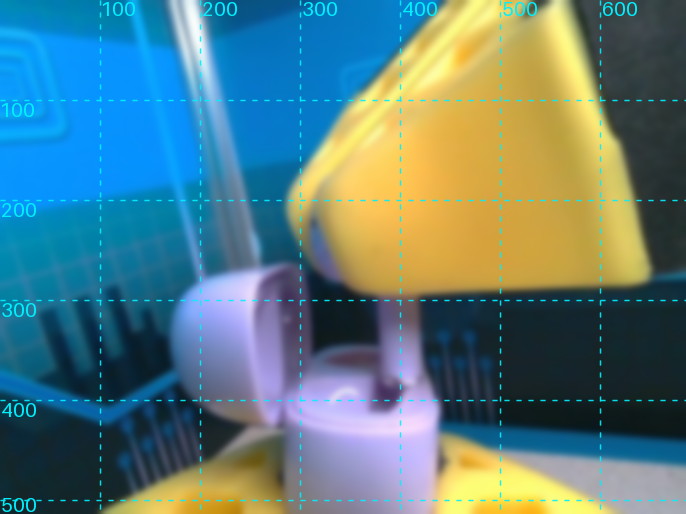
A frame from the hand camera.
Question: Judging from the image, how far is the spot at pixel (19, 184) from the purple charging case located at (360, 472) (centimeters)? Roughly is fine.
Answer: Measured in 3D, the distance from the spot at pixel (19, 184) to the purple charging case located at (360, 472) is 61 centimeters.

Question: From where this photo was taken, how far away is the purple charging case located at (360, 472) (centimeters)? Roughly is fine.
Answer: The purple charging case located at (360, 472) lies at roughly 6 centimeters from the camera.

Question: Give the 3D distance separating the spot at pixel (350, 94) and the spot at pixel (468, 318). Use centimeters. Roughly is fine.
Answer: Between the spot at pixel (350, 94) and the spot at pixel (468, 318), the distance is 34 centimeters.

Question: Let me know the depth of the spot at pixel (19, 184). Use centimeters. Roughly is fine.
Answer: The picture puts the spot at pixel (19, 184) at a depth of 55 centimeters.

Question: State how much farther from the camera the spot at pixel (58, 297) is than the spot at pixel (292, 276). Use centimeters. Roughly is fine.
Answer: Measured from the camera, the spot at pixel (58, 297) sits behind the spot at pixel (292, 276) by 49 centimeters.

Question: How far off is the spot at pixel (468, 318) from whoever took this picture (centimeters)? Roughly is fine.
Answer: By my estimate, the spot at pixel (468, 318) is 70 centimeters from the camera.

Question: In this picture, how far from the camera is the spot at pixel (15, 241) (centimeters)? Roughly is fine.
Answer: The spot at pixel (15, 241) is at a depth of 54 centimeters.

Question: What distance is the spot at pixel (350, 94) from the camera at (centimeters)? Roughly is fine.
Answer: The distance from the camera to the spot at pixel (350, 94) comes out to 69 centimeters.

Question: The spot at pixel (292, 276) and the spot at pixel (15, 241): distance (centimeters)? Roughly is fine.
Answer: A straight line from the spot at pixel (292, 276) to the spot at pixel (15, 241) would be 57 centimeters long.

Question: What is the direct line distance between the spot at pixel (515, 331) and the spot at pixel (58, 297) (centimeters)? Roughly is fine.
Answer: Taking depth into account, the spot at pixel (515, 331) and the spot at pixel (58, 297) are 56 centimeters apart.

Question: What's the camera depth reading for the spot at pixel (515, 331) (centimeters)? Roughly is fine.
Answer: The camera is separated from the spot at pixel (515, 331) by 67 centimeters.

